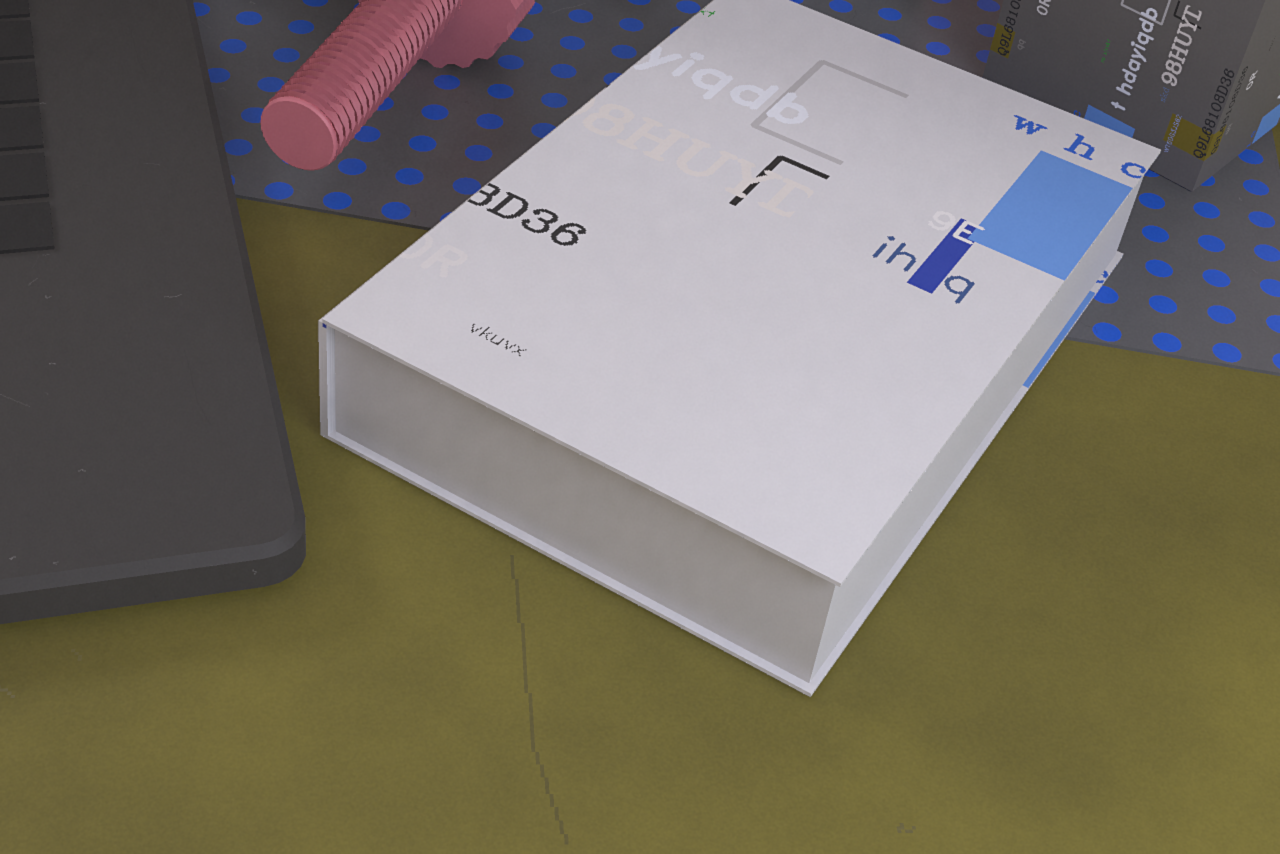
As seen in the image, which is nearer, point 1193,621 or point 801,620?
point 801,620

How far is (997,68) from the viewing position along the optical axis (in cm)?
51.2

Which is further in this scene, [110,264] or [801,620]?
[110,264]

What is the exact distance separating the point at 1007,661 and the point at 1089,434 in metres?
0.074

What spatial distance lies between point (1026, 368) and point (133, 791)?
0.214 meters

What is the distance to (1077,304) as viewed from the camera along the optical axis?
0.445m

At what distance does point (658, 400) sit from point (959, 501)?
7.8 centimetres

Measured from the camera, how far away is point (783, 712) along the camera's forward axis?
352mm

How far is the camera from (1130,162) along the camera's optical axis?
438 millimetres

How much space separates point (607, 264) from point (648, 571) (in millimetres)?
69

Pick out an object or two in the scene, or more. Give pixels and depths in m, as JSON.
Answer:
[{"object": "book", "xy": [738, 322], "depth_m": 0.381}]

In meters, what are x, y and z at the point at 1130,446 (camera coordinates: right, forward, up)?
(0.110, 0.416, -0.004)

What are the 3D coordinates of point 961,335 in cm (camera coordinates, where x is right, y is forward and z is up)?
(6.7, 38.5, 1.9)

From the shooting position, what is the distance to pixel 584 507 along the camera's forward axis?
0.361 meters

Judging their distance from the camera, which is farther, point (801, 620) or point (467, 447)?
point (467, 447)

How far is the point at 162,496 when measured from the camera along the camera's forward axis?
35.7cm

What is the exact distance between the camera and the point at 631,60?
0.508m

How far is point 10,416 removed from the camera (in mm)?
369
